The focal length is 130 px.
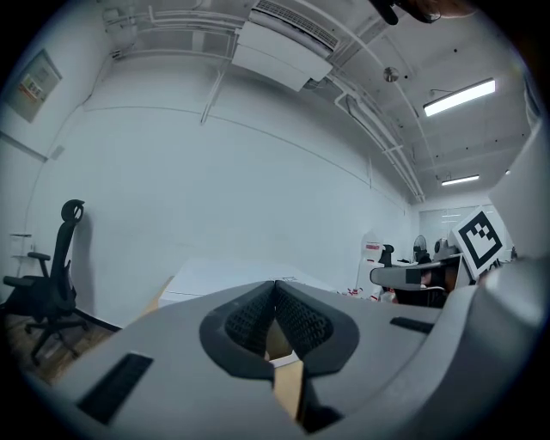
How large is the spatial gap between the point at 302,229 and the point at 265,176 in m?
0.68

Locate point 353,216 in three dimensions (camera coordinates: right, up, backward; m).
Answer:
(1.224, -0.018, -1.847)

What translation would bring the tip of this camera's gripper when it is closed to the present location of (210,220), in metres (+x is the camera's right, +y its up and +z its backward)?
(-0.538, 0.015, -0.908)

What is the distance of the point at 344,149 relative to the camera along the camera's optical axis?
1903 mm

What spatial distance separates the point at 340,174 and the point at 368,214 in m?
0.97

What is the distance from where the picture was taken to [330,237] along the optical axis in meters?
1.59

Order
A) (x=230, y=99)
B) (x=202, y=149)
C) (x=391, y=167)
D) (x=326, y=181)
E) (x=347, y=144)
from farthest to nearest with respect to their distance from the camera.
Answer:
(x=391, y=167) → (x=347, y=144) → (x=326, y=181) → (x=230, y=99) → (x=202, y=149)

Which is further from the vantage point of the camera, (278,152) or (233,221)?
(278,152)

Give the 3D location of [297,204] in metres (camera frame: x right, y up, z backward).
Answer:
(0.249, 0.129, -1.399)

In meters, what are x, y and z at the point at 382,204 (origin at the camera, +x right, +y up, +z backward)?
(2.418, 0.264, -2.426)

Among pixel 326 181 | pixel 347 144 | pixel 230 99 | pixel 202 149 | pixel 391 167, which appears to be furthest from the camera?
pixel 391 167

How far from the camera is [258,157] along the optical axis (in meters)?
1.24

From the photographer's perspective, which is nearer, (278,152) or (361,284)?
(278,152)

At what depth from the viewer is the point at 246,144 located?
119.2 cm

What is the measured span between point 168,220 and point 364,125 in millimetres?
2788

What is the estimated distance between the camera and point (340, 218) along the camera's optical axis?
170.2 cm

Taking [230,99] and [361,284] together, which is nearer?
[230,99]

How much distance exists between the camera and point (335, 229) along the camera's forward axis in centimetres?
164.0

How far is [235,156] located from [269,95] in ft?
3.60

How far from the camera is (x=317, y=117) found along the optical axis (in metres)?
1.70

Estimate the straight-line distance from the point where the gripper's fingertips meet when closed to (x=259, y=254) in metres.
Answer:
1.12

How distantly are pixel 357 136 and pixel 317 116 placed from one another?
3.937 feet

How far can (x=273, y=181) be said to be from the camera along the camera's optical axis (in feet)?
4.24

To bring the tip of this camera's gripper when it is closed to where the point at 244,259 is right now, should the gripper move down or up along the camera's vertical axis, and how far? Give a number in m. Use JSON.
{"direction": "down", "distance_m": 0.339}

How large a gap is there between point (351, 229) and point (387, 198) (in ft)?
6.09

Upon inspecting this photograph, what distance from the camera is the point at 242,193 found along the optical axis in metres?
1.15

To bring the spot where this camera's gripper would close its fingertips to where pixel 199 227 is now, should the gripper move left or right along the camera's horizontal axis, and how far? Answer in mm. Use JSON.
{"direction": "left", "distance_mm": 619}
